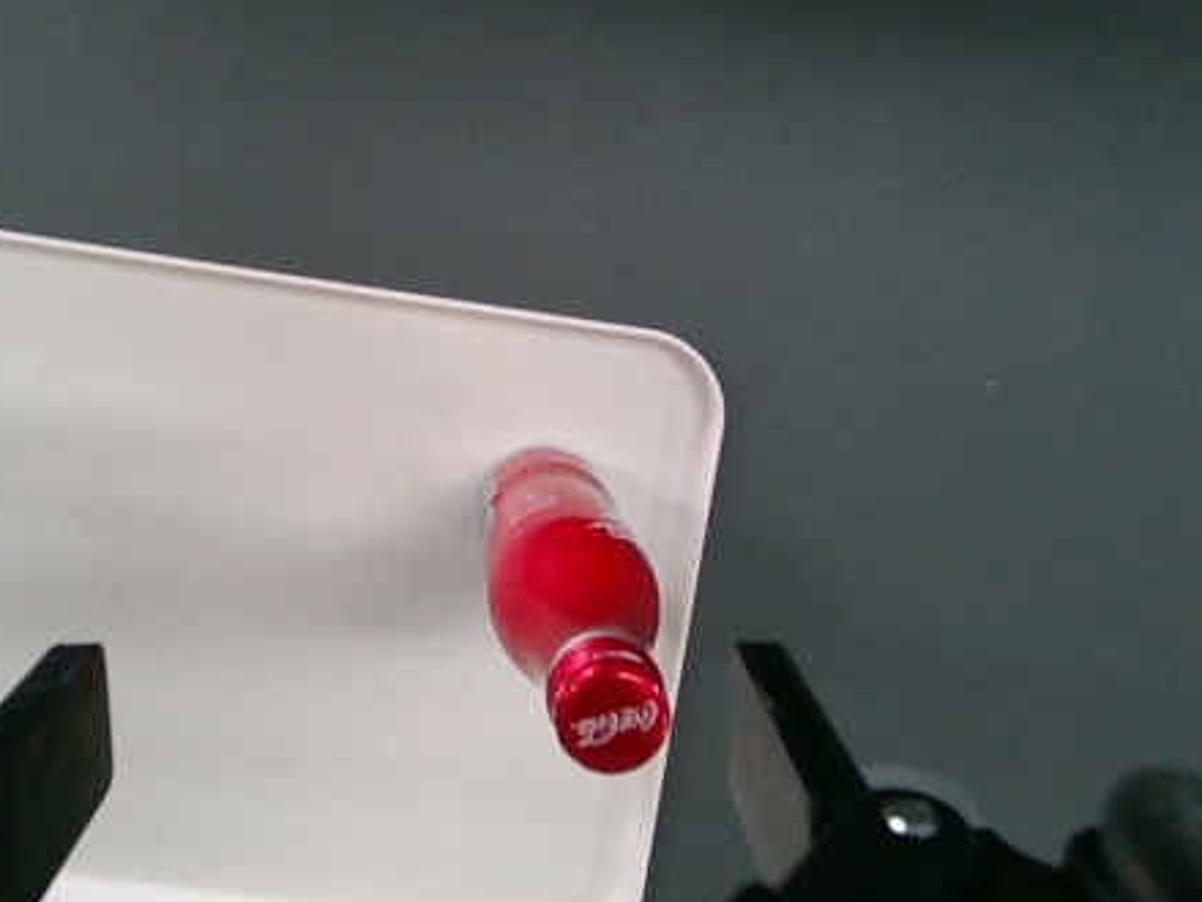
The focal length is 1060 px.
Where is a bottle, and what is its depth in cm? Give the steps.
Position in the image: (575, 597)
Edges: (507, 649), (649, 567)
Apparent span = √((649 - 507)² + (649 - 567)²) = 164 px
True span ≈ 4.4 cm
Depth = focal length · true span / apparent span = 1060 · 4.4 / 164 = 28.4 cm
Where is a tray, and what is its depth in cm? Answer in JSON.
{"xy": [15, 446], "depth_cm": 39.9}
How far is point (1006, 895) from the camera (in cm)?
9.1
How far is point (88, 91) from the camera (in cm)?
39.3
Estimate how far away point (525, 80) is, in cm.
40.3
